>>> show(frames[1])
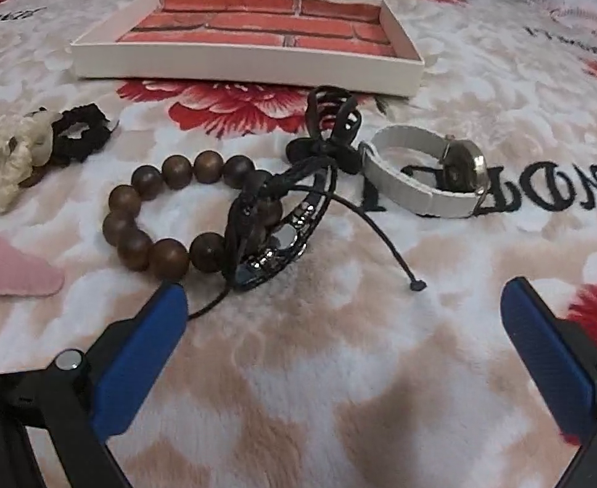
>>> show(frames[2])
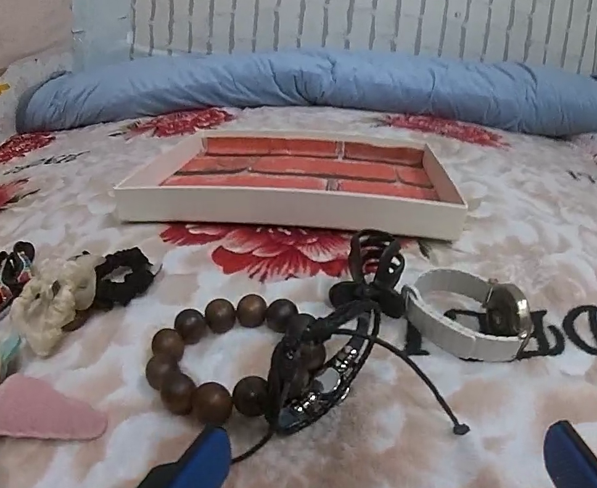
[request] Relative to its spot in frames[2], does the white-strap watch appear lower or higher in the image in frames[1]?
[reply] Higher.
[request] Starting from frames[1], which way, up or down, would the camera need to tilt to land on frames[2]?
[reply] Up.
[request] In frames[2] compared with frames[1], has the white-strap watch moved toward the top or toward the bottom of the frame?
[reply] Toward the bottom.
